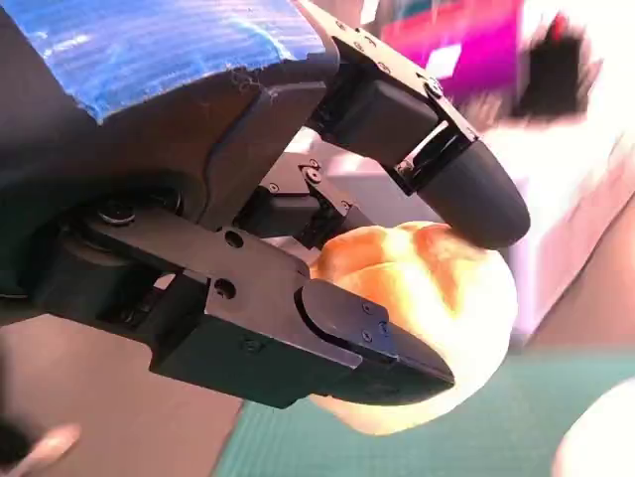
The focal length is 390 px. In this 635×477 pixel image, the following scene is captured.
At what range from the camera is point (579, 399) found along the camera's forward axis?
336mm

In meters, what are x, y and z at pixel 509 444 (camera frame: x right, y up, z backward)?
(0.154, -0.162, -0.307)

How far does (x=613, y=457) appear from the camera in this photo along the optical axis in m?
0.203

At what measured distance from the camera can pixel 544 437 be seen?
0.307 metres

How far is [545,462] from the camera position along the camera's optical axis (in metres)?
0.287

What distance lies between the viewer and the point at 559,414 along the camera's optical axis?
0.325 metres

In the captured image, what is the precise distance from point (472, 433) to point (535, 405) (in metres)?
0.066

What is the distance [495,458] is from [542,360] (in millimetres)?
139

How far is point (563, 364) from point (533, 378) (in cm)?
3.8

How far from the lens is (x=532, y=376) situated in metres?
0.372

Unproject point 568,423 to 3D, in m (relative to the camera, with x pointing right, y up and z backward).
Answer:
(0.206, -0.150, -0.315)

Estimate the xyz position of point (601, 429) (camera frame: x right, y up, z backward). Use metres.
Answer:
(0.156, -0.103, -0.211)

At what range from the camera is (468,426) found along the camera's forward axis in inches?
12.98

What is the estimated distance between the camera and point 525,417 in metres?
0.328

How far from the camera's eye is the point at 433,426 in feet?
1.099
